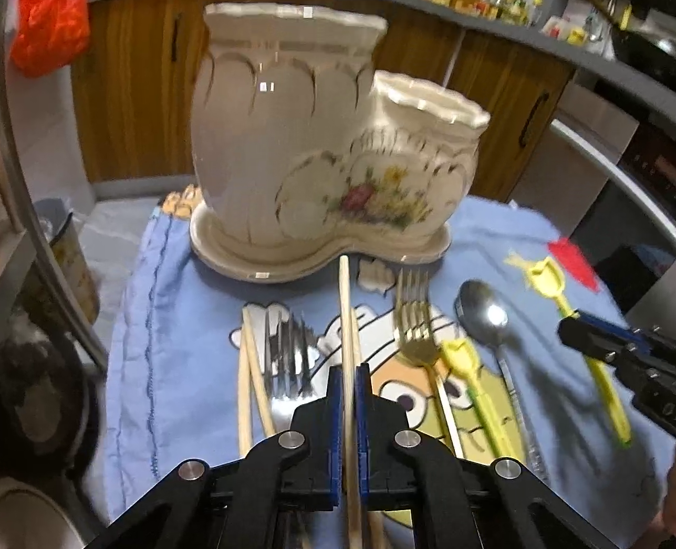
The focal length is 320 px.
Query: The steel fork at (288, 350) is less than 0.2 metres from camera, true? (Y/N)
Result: Y
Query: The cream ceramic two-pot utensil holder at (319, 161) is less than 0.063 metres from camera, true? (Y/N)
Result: N
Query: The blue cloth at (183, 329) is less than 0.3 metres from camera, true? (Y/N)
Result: Y
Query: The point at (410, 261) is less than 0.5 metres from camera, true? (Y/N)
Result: Y
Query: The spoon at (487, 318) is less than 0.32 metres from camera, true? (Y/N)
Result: Y
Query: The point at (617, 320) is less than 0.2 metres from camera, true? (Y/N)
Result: N
